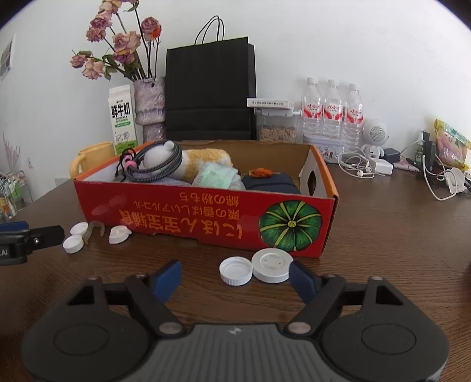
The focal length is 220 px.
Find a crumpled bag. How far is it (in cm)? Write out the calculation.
Pixel: (217, 176)
Edge pixels: (197, 174), (241, 178)
Apparent size = √((241 - 197)² + (178 - 174)²) = 44 px
Actual size ≈ 4.9 cm
Depth = focal length × actual size / apparent size = 220 × 4.9 / 44 = 24.5 cm
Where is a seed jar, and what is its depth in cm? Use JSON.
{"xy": [276, 129], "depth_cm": 52.4}
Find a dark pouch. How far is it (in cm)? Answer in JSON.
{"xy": [271, 182], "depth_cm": 26.9}
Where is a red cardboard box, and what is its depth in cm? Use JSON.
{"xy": [191, 214], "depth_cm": 21.7}
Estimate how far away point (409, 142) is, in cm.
52.5
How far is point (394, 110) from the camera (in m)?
0.50
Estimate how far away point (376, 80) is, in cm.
47.2
